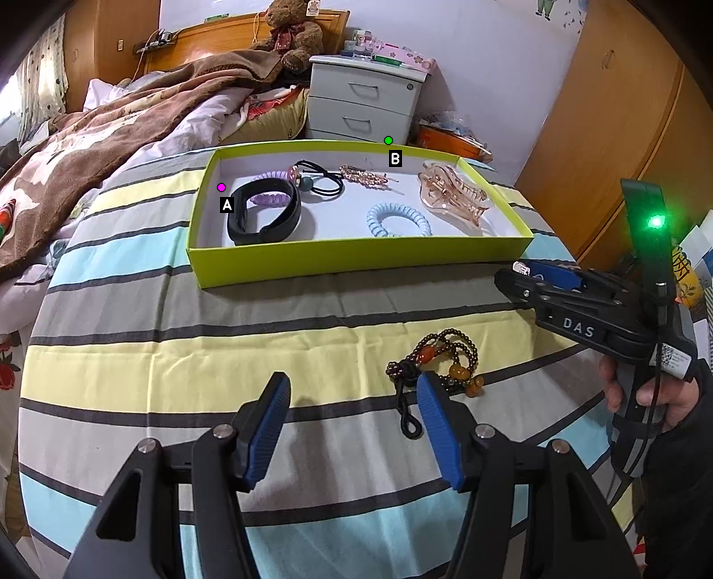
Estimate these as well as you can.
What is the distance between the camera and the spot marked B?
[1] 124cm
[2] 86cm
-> 2
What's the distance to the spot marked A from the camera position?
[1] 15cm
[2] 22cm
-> 2
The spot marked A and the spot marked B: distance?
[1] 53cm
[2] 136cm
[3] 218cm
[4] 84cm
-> 4
